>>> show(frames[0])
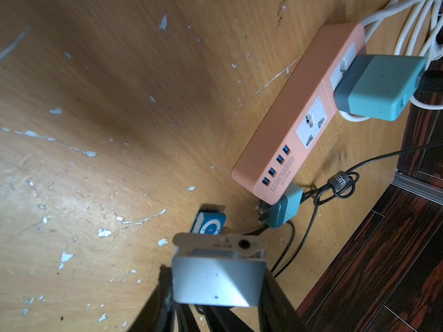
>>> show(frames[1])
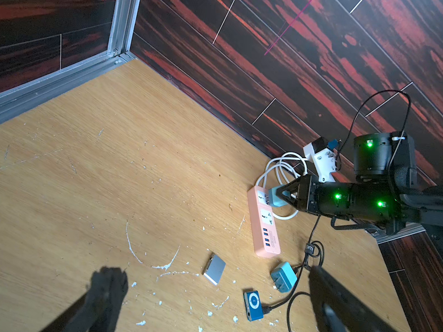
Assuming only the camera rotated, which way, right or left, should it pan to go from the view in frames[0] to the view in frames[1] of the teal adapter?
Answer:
right
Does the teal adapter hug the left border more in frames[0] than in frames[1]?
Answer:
no
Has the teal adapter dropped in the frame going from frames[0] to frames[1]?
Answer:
yes
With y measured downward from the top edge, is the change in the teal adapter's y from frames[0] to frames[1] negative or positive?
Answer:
positive
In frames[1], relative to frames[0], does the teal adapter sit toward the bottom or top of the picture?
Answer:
bottom
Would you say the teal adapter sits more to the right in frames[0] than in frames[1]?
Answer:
yes
